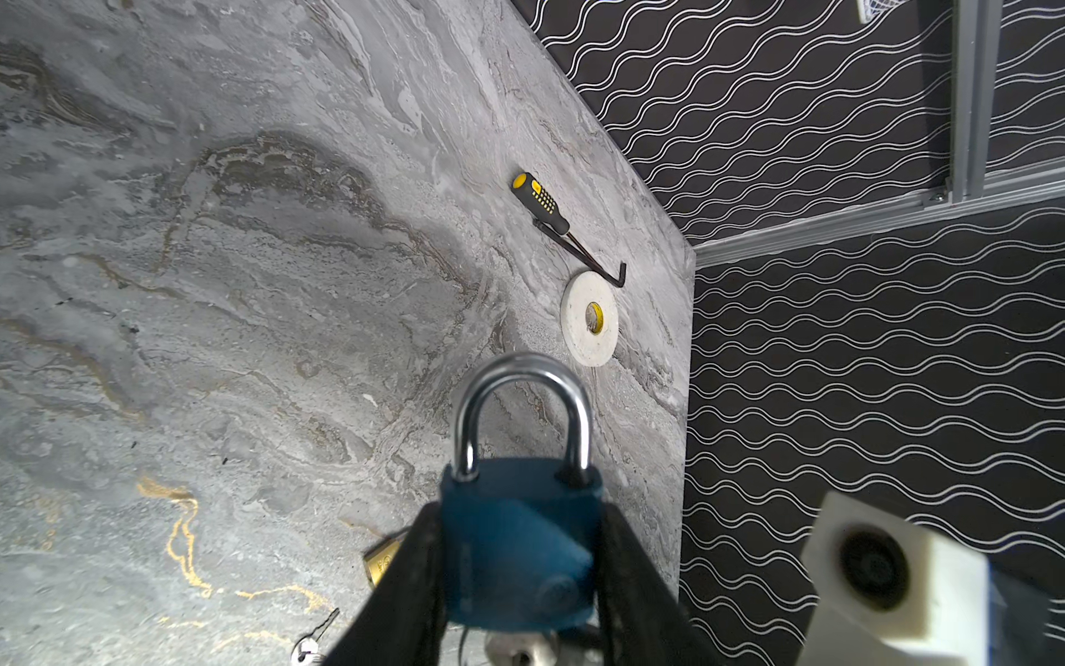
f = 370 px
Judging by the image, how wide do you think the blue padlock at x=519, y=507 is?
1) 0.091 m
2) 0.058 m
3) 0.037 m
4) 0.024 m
3
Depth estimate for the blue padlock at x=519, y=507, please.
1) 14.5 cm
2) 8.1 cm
2
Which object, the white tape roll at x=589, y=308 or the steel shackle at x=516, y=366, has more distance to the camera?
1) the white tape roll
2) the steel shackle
1
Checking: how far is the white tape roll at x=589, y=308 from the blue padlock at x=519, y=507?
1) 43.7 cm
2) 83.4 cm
1
